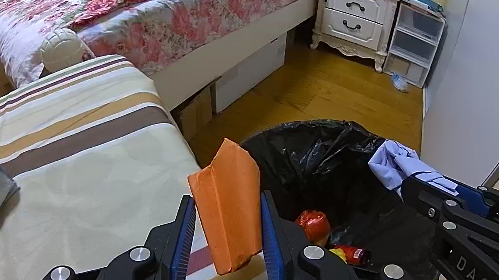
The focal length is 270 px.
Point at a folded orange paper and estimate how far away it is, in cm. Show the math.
Location: (229, 206)
Edges: (199, 214), (260, 196)
Size in pixels = √((260 - 199)² + (214 - 196)²) = 64 px
Real size ≈ 2.7 cm
Depth = focal length × real size / size in pixels = 270 × 2.7 / 64 = 11.4 cm
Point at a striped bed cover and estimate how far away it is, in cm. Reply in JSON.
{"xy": [69, 149], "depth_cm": 20.9}
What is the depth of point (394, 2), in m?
1.23
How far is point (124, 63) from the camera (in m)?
0.33
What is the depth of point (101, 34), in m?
0.54
